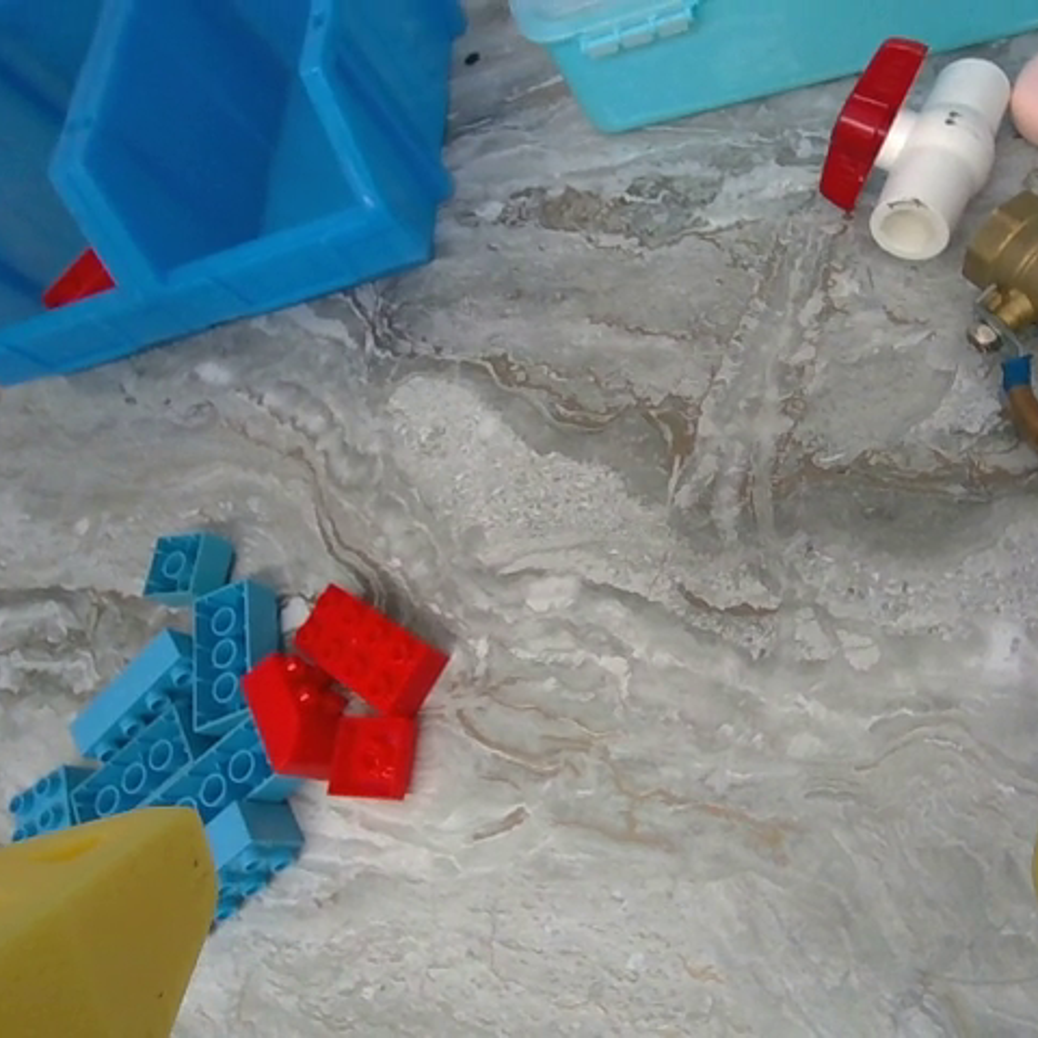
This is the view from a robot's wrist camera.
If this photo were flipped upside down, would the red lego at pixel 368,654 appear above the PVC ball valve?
Yes

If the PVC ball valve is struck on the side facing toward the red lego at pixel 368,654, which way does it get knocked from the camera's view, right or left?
Right

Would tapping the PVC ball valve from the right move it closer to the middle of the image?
Yes

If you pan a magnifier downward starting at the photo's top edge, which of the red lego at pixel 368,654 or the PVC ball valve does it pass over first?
The PVC ball valve

